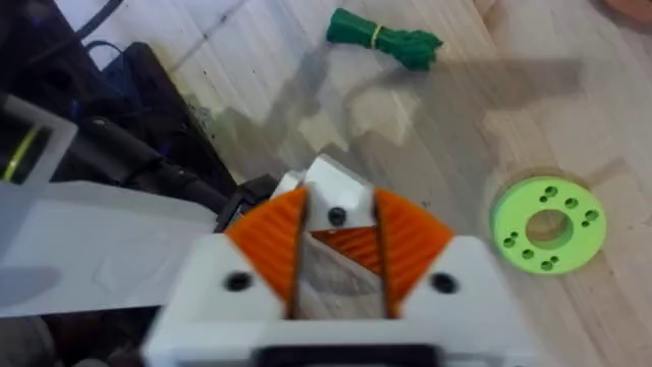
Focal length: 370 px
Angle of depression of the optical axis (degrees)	68
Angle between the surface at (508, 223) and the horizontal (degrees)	2
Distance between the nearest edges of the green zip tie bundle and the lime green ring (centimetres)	12.7
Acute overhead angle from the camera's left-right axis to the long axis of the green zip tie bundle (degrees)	18
